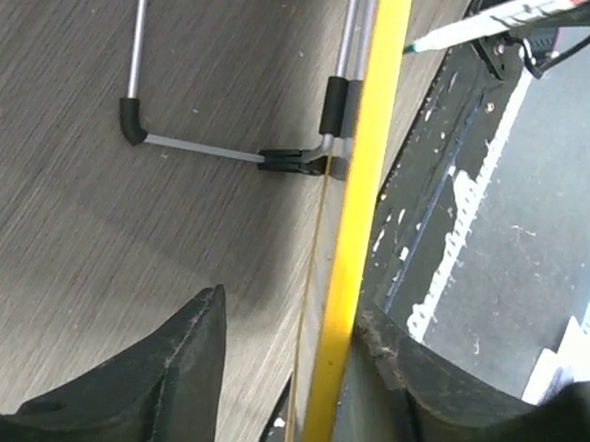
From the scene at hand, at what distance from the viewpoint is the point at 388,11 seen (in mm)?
108

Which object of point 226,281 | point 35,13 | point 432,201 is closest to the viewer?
point 35,13

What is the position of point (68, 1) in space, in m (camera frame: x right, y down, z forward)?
(-0.115, -0.111, 0.284)

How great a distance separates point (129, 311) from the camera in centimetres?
32.3

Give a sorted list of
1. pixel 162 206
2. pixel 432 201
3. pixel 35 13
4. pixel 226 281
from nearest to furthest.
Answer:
pixel 35 13, pixel 162 206, pixel 226 281, pixel 432 201

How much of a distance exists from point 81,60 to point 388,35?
0.750ft

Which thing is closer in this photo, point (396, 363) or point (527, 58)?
point (396, 363)

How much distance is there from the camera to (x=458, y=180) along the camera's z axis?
20.88 inches

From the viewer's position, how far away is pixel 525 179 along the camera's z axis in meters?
0.616

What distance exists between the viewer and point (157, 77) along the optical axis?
320 mm

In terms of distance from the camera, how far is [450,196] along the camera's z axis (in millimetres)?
522

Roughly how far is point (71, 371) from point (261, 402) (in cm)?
14.4

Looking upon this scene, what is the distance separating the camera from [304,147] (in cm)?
40.0

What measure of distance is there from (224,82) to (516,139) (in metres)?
0.371

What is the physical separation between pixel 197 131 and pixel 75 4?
9.5 centimetres

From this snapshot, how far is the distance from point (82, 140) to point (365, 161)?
22.6 centimetres

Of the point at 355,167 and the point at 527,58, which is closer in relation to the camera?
the point at 355,167

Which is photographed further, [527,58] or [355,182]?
[527,58]

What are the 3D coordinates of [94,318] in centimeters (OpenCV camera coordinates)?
(-11.2, 5.4, 30.9)

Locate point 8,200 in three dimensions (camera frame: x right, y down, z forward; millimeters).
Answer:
(-141, -10, 274)

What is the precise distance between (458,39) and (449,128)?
0.933ft

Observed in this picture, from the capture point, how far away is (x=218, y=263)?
361mm

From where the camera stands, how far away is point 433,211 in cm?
50.6
